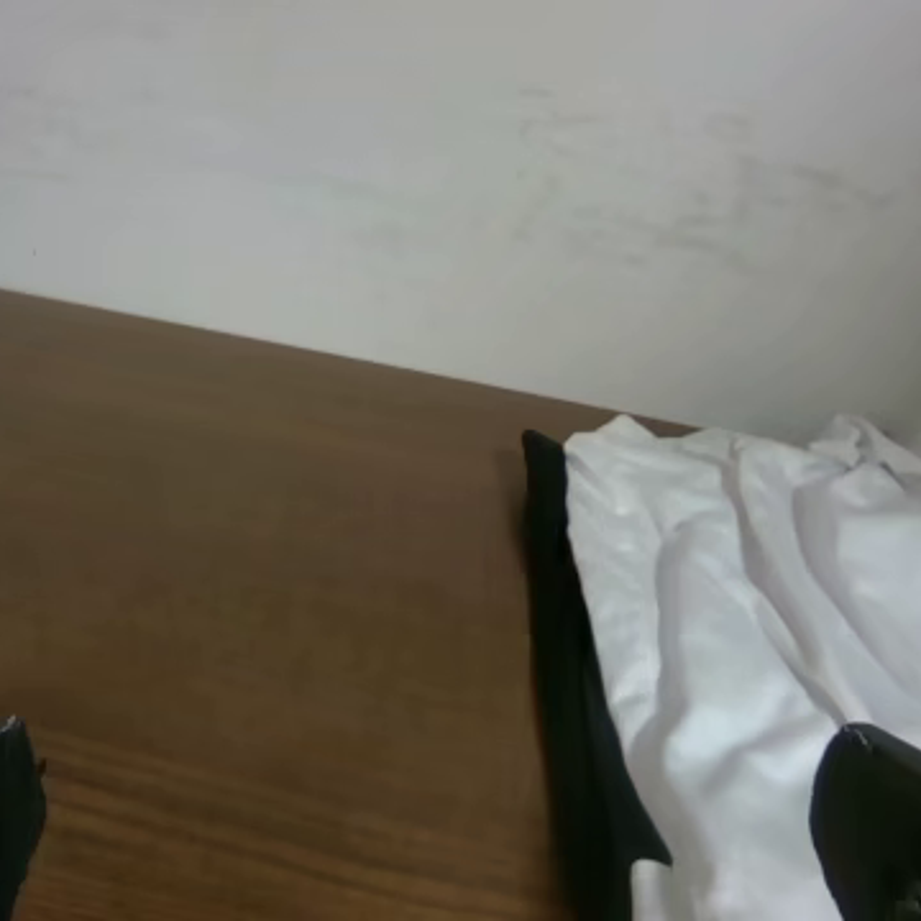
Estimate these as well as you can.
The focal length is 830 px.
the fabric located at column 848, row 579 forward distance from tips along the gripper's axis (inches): 10.4
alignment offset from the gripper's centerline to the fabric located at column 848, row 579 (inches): right by 7.8; down by 5.7
